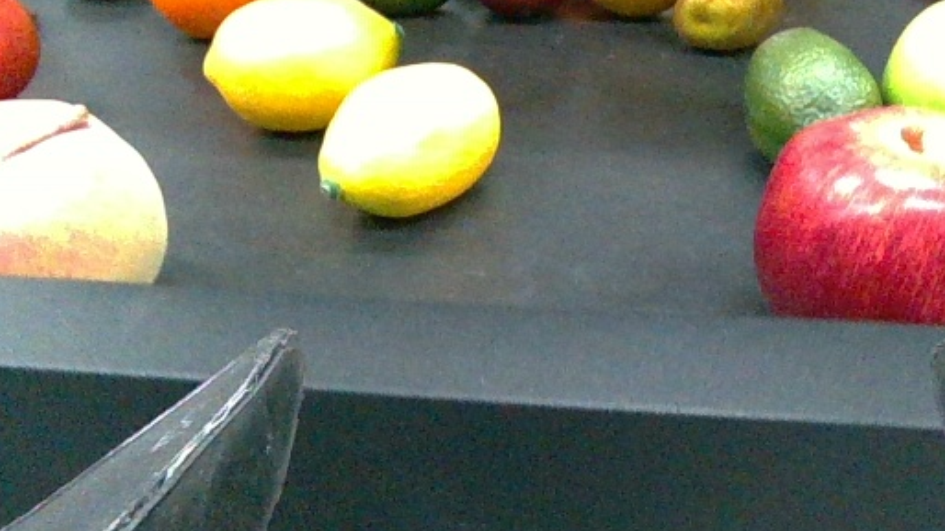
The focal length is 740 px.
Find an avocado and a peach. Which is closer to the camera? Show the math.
Avocado: at (809, 87), depth ≈ 30.5 cm
Peach: at (56, 195), depth ≈ 20.5 cm
Compare the depths: 20.5 < 30.5
Closer to the camera: peach
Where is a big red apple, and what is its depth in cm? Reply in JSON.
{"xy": [914, 215], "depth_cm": 18.5}
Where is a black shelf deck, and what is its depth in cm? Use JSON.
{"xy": [607, 243], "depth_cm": 29.1}
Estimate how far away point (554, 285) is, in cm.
26.8
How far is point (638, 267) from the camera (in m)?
0.277
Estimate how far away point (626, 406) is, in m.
0.140
